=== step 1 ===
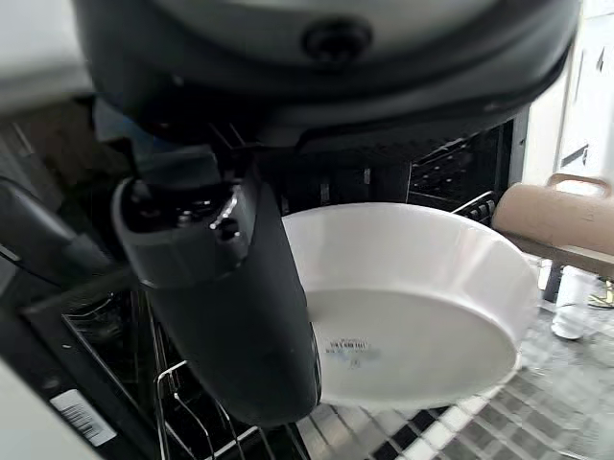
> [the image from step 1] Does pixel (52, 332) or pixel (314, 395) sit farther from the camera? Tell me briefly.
The more distant is pixel (52, 332).
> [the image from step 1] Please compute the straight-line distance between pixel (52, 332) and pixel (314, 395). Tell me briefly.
Just about 0.192m.
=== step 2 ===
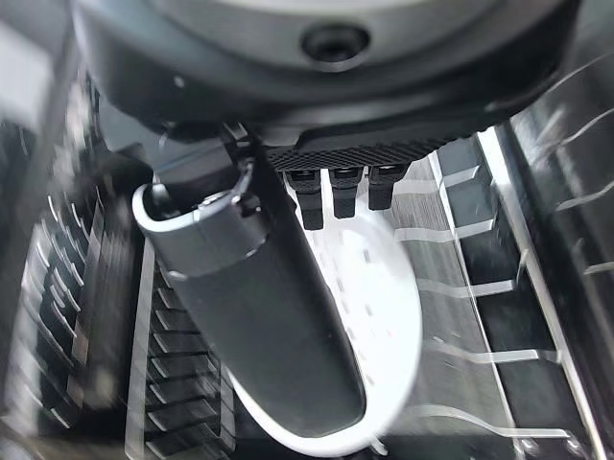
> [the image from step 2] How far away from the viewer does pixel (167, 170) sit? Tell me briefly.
It's about 0.062m away.
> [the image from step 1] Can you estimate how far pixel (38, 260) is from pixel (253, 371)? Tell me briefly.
approx 0.176m
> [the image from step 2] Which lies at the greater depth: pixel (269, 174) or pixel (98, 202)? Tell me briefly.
Pixel (98, 202), I'd say.
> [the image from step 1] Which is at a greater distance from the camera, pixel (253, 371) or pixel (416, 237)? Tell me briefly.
That's pixel (416, 237).
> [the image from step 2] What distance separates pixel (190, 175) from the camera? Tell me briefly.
0.062m from the camera.
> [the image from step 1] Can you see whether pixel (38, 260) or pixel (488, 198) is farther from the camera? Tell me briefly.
Pixel (488, 198), it's more distant.
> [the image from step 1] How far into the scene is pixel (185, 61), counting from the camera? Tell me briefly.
It's roughly 0.044m from the lens.
